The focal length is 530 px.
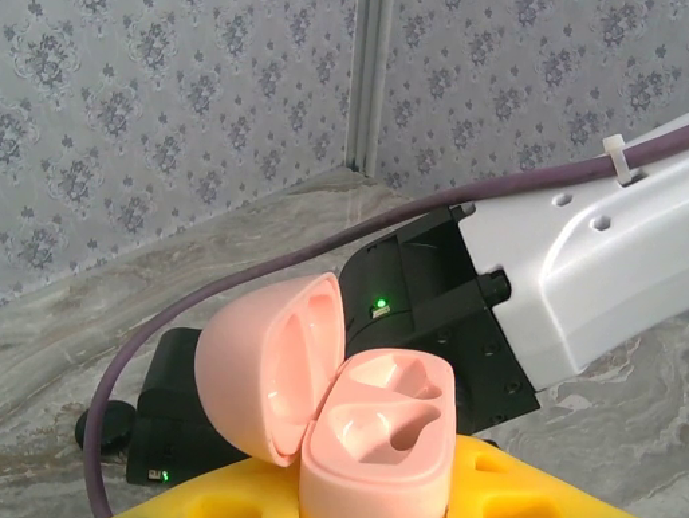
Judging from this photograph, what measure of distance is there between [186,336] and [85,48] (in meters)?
0.440

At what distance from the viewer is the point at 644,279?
162 millimetres

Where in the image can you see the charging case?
(373, 470)

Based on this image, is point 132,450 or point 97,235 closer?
point 132,450

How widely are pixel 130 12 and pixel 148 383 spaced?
1.620 feet

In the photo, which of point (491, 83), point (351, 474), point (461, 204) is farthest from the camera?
point (491, 83)

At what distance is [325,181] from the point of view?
884 mm

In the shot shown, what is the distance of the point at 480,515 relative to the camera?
6.6 cm

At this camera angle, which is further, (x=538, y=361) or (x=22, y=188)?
(x=22, y=188)

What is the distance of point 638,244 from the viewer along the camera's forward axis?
0.513ft

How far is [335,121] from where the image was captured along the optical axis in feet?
2.990

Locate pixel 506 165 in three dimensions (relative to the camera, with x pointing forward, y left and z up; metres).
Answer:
(0.815, -0.251, 0.144)

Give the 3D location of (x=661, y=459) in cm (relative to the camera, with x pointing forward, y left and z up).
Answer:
(46.2, -28.9, -18.2)

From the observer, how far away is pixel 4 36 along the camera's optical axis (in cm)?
48.8

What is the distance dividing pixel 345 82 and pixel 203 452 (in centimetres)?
76.9

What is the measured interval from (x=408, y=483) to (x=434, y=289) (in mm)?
113

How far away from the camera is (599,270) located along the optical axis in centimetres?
15.9

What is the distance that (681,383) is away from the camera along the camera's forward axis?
21.45 inches
